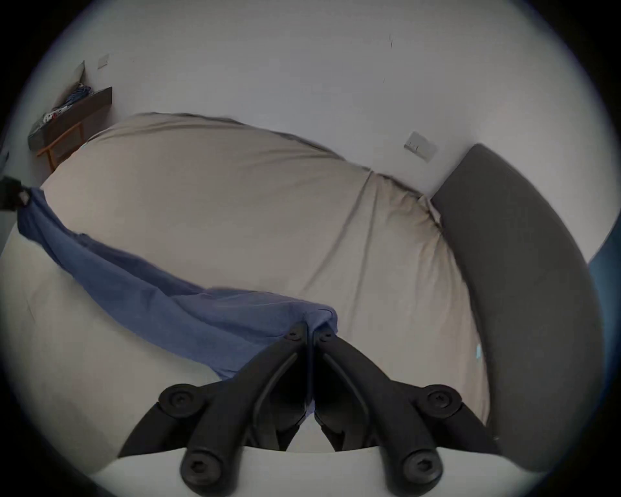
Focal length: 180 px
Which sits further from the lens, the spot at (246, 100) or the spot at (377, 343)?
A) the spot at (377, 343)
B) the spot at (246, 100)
B
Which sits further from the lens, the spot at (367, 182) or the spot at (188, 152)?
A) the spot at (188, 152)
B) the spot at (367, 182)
B
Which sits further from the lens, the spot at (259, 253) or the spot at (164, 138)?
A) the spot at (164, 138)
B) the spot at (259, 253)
A
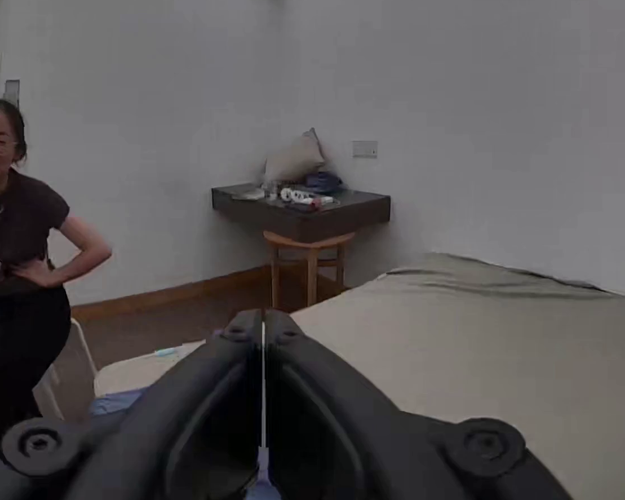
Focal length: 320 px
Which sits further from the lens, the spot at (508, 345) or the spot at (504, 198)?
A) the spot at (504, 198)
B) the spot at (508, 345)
A
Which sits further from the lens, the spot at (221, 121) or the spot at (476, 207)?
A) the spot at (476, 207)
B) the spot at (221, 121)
B
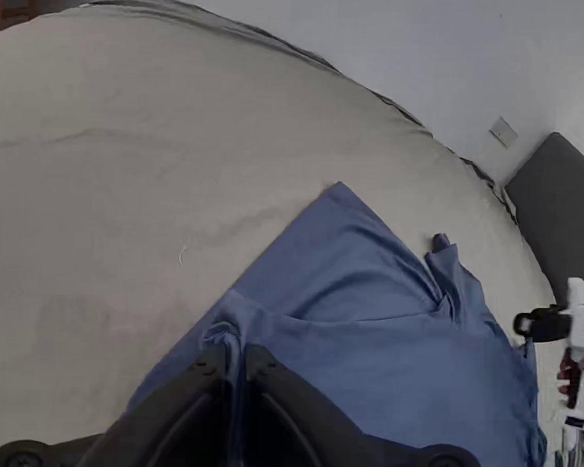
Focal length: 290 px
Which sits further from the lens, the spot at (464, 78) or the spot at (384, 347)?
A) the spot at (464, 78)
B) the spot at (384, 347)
A
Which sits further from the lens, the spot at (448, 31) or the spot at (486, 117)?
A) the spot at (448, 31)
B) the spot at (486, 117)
B
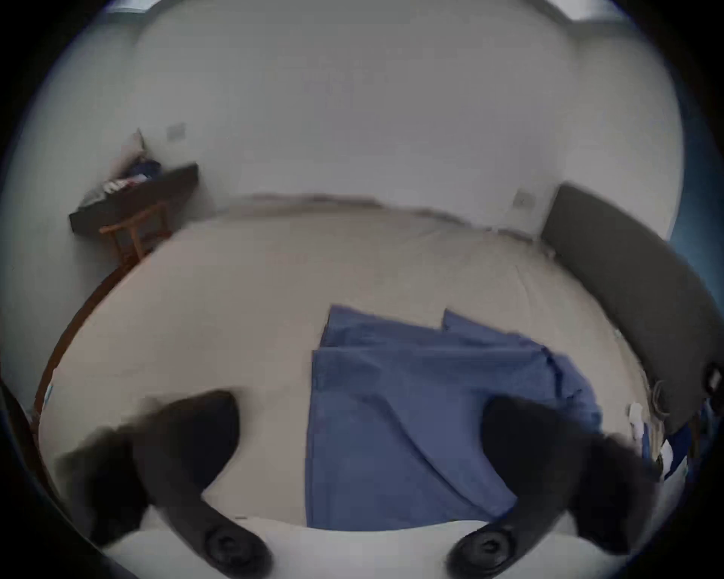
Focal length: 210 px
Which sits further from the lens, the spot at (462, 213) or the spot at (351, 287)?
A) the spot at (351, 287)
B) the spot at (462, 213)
B
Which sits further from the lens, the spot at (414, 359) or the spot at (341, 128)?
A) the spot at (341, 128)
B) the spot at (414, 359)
A
